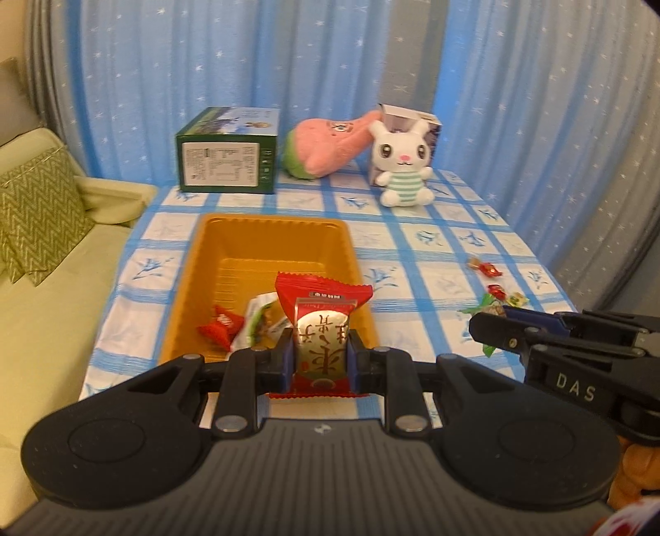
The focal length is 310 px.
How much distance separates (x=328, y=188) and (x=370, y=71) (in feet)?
1.308

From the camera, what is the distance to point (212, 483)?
4.2 centimetres

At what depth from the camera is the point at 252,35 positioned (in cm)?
70.2

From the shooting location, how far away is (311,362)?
0.135m

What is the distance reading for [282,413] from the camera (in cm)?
29.2

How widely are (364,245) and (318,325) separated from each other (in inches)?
15.62

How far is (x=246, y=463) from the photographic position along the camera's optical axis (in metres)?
0.048

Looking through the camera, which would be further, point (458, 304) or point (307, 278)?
point (458, 304)

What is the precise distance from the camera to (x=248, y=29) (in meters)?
0.681

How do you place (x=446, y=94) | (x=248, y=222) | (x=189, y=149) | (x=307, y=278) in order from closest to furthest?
(x=307, y=278) < (x=248, y=222) < (x=189, y=149) < (x=446, y=94)

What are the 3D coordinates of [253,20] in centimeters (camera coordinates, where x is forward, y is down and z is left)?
(66.9, -69.1, 19.7)

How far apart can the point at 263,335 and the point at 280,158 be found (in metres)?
0.488

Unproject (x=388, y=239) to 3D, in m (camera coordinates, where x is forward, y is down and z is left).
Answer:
(0.548, -0.039, -0.121)

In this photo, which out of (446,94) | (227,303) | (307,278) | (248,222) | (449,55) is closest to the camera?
(307,278)

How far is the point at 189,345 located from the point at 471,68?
952mm

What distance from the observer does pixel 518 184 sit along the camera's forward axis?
2.751 feet

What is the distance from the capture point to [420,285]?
18.46 inches

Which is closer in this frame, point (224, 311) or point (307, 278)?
point (307, 278)

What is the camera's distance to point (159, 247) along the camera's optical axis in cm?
45.2

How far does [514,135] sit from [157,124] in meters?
1.206

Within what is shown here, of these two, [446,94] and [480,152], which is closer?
[446,94]

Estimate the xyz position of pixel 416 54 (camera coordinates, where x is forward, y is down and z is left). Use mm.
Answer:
(644, -538, -246)

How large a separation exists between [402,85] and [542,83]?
0.459 metres
